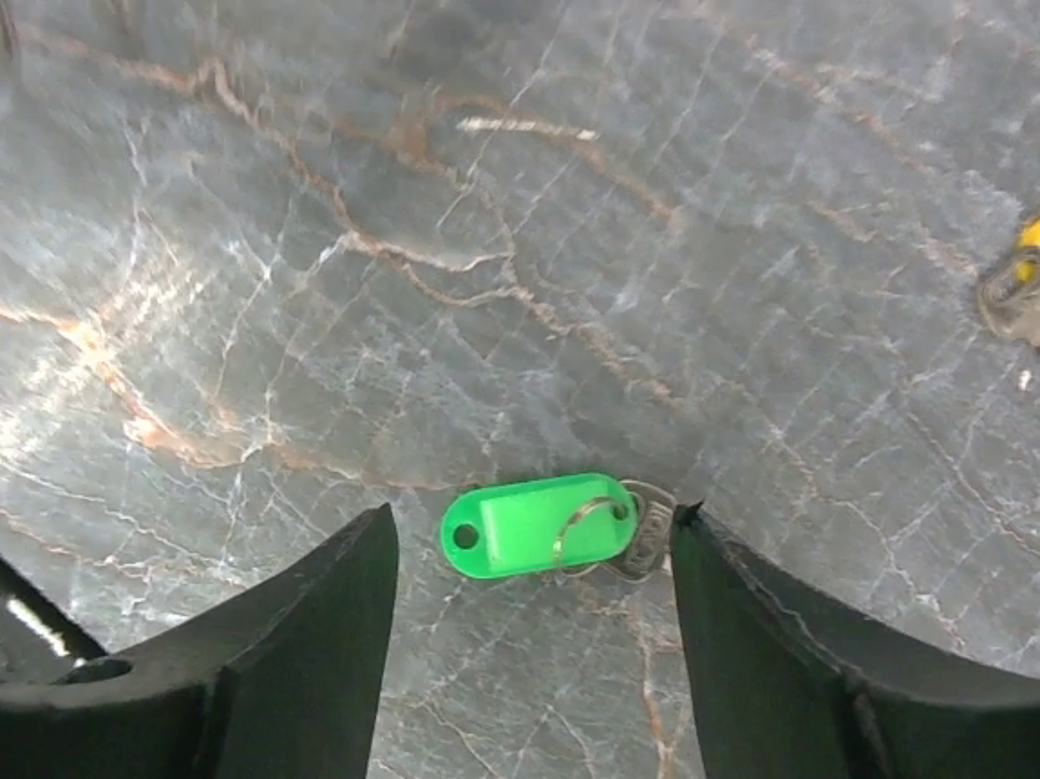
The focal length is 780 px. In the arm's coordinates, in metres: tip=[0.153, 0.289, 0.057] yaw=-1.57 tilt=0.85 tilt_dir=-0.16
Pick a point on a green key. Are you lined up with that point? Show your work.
Green key: pixel (538, 525)
Spot straight below the gripper: (508, 498)
Offset right in the image ~ 0.007 m
Offset up in the image ~ -0.007 m
Image right, in the arm's axes = (cos(yaw), sin(yaw)) = (cos(-1.57), sin(-1.57)) = (0.001, -1.000)
Image up, in the arm's axes = (-sin(yaw), cos(yaw)) = (1.000, 0.001)
Move = offset right * image right + offset up * image up = 0.007 * (0.001, -1.000) + (-0.007) * (1.000, 0.001) = (-0.007, -0.007) m
Goal = tip + move = (0.153, 0.289) + (-0.007, -0.007) = (0.146, 0.282) m
Length of the move = sqrt((-0.007)**2 + (-0.007)**2) = 0.010 m
Lined up (within 0.02 m)? 0.010 < 0.02, so yes
